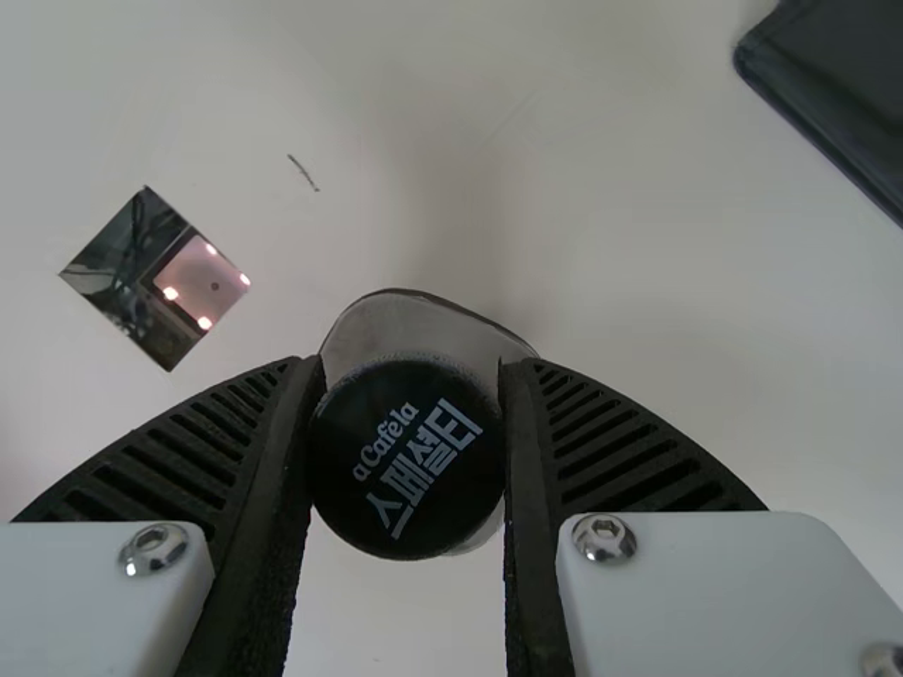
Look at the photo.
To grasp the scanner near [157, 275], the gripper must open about 0.07 m.
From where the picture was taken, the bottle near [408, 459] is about 0.10 m away.
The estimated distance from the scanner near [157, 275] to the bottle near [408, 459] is 0.22 m.
